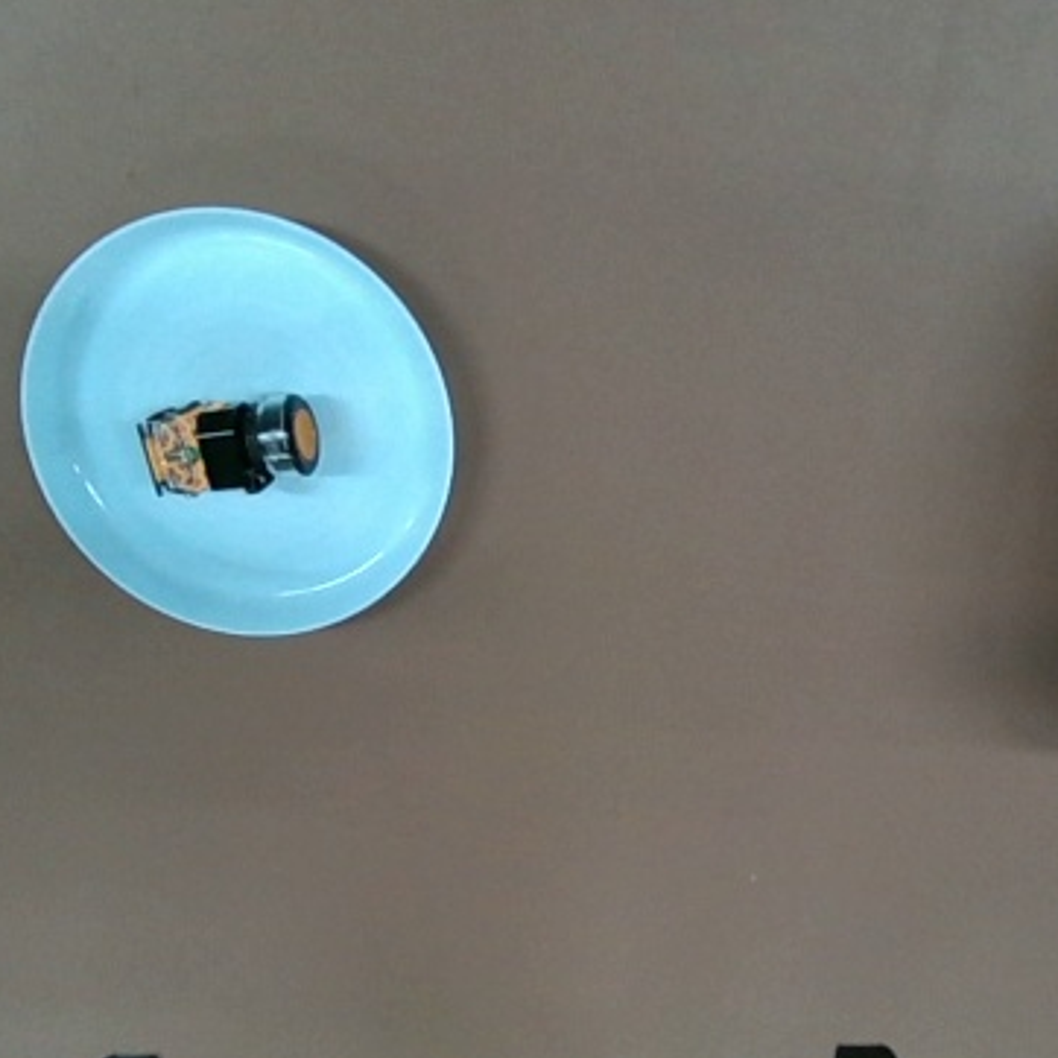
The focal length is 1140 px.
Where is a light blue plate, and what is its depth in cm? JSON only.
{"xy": [191, 305], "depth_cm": 47.9}
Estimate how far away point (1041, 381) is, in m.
0.484
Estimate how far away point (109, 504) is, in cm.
51.1
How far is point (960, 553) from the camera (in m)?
0.516
